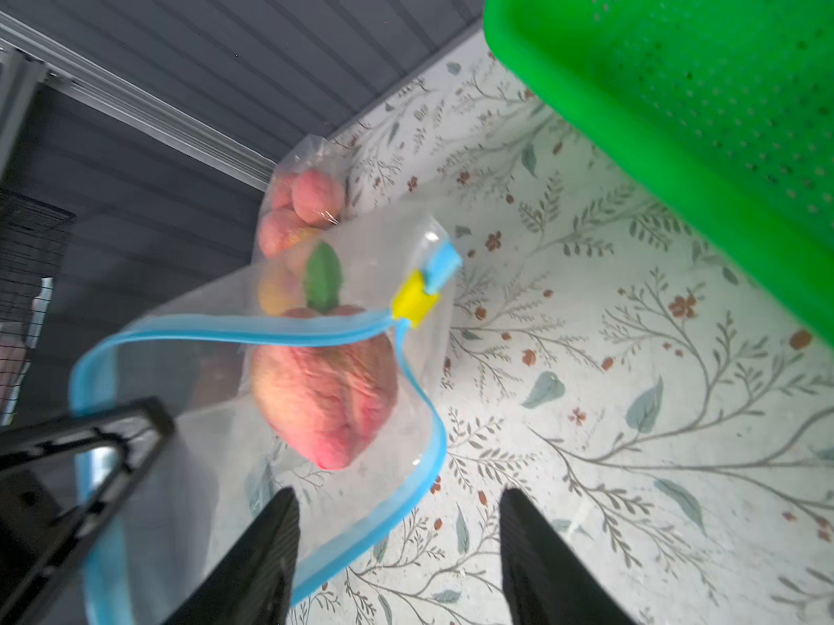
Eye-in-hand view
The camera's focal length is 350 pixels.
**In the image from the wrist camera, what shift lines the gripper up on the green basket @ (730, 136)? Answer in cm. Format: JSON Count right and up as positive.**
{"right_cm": 18.7, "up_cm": 8.0}

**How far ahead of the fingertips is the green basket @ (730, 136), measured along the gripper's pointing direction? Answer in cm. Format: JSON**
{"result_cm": 16.1}

